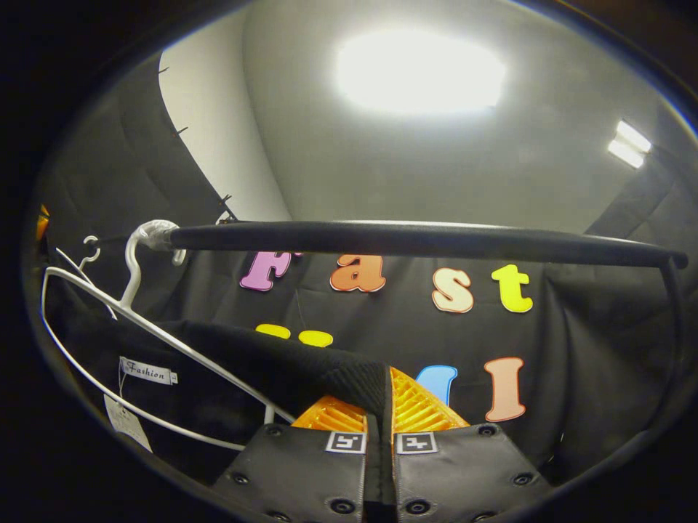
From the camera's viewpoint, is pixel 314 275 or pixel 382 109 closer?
pixel 314 275

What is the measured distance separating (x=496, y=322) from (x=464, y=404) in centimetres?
36.7

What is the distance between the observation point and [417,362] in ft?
2.132

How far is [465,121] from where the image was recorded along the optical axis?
1.297 m

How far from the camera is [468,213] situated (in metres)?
2.078

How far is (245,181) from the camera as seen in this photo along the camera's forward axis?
1.853 m

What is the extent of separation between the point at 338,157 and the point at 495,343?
200.6cm

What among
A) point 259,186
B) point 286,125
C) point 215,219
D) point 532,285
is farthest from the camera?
point 259,186

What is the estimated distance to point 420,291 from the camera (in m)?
0.833

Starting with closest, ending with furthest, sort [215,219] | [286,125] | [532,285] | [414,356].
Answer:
[414,356] → [532,285] → [215,219] → [286,125]

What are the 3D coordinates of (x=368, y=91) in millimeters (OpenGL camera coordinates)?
(80, 1427, -1299)

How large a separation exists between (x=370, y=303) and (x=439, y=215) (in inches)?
70.55

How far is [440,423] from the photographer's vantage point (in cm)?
7.0

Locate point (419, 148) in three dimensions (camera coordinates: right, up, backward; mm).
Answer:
(540, 1059, -1648)

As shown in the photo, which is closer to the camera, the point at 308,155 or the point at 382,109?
the point at 382,109

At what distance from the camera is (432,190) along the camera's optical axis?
199.4 centimetres

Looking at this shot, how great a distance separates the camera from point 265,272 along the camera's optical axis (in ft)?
3.145

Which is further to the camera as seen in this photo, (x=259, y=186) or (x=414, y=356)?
(x=259, y=186)

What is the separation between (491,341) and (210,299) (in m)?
1.121

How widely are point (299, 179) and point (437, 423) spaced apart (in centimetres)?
250.3

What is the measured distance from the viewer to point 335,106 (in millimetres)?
1470

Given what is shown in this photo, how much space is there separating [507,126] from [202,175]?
6.805 ft

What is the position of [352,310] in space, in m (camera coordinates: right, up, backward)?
(0.009, -0.195, -0.804)
